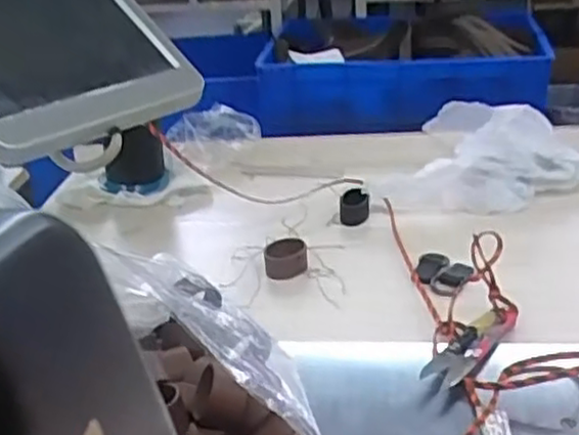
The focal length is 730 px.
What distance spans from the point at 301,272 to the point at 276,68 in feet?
5.499

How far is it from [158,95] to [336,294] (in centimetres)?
18.3

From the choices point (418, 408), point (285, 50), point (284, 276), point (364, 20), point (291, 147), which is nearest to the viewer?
point (418, 408)

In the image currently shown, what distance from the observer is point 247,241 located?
2.035 feet

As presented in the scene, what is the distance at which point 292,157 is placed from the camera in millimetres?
726

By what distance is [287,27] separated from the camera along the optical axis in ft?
7.568

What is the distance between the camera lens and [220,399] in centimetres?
34.9

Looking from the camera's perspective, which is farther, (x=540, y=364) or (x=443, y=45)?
(x=443, y=45)

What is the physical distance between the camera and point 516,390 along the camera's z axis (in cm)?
39.2

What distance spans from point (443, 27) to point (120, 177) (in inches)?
68.63

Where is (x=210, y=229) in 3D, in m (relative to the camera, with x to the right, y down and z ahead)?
(-0.069, 0.011, 0.637)

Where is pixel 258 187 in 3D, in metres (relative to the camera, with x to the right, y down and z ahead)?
(-0.030, -0.028, 0.717)

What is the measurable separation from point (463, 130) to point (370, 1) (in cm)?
175.7

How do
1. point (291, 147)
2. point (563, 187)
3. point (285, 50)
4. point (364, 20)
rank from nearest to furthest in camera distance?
point (563, 187) → point (291, 147) → point (285, 50) → point (364, 20)

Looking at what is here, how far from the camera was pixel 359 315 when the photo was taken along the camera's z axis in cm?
49.4

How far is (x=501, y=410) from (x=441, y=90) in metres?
1.737

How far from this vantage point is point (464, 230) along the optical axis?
0.603 m

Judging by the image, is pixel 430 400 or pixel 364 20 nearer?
pixel 430 400

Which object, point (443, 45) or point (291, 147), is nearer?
point (291, 147)

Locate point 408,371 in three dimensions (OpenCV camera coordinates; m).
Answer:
(0.071, 0.091, 0.430)

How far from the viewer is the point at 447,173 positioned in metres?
0.603

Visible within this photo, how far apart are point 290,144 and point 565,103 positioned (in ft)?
6.240

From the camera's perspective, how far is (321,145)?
2.374ft
